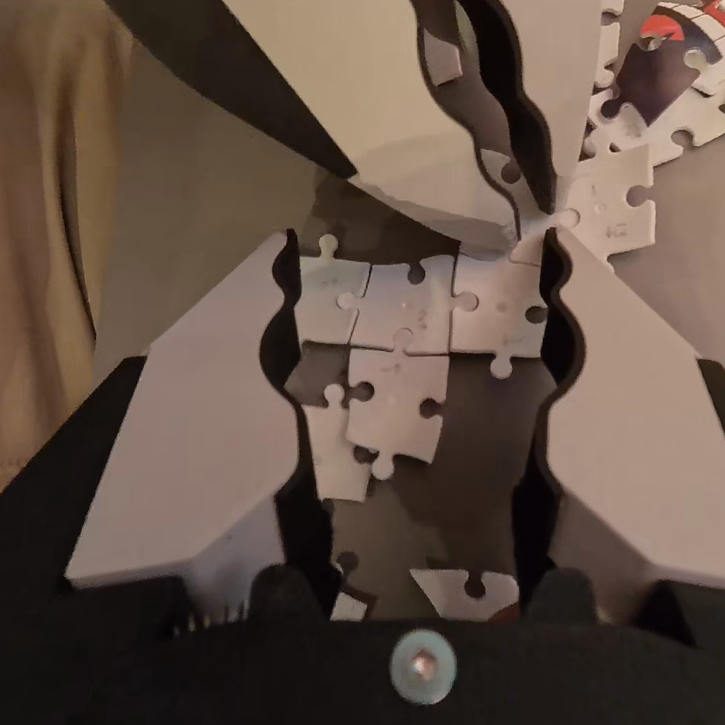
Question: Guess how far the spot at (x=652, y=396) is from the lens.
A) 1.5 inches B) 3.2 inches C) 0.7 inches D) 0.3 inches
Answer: B)

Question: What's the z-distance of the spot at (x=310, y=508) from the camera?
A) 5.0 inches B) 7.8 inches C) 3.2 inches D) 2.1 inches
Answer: C)

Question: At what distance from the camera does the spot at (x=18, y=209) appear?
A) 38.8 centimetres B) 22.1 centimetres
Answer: B)

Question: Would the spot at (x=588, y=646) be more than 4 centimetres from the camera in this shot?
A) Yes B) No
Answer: A)

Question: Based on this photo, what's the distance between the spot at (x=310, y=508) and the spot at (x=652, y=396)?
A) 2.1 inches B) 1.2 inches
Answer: A)

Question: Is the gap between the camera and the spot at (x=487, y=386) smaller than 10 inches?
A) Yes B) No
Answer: A)

